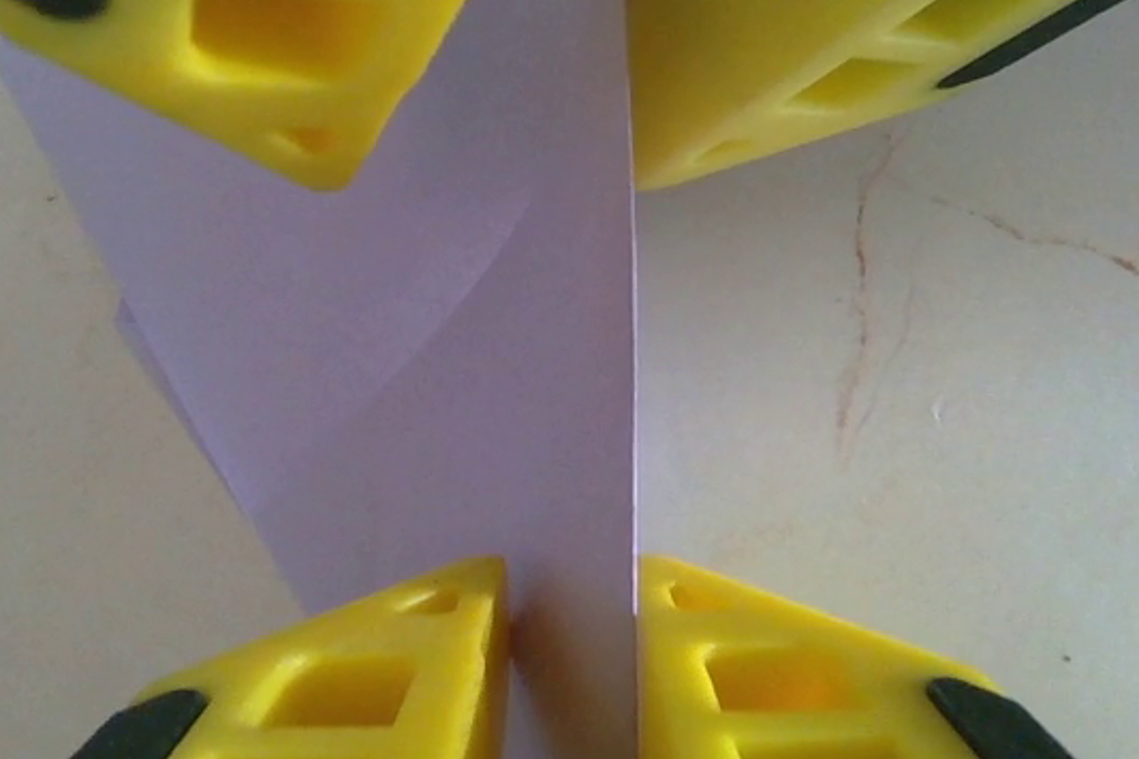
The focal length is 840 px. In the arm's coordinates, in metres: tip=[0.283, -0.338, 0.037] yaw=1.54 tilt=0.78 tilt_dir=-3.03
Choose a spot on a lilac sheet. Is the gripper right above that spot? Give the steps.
Lilac sheet: at (422, 334)
Going straight down, the gripper lands at: (584, 594)
Offset right in the picture ≈ -0.023 m
Offset up in the picture ≈ 0.036 m
Picture right, in the arm's axes = (cos(yaw), sin(yaw)) = (cos(1.54), sin(1.54)) = (0.031, 1.000)
Picture up, in the arm's axes = (-sin(yaw), cos(yaw)) = (-1.000, 0.031)
Move = offset right × picture right + offset up × picture up = -0.023 × (0.031, 1.000) + 0.036 × (-1.000, 0.031) = (-0.037, -0.022) m
New position = tip + move = (0.283, -0.338) + (-0.037, -0.022) = (0.246, -0.360) m
Length of the move = √((-0.037)² + (-0.022)²) = 0.043 m
Lined up (within 0.02 m)? 0.043 ≥ 0.02, so no
